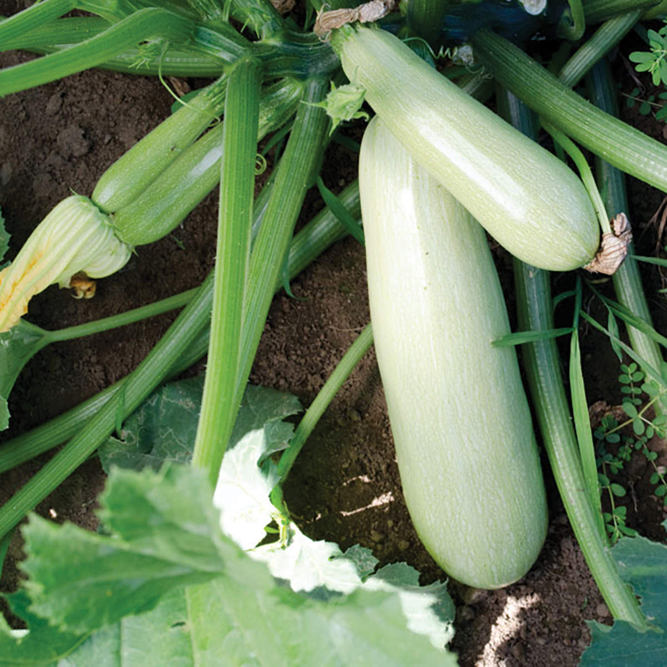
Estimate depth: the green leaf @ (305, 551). 49.8 centimetres
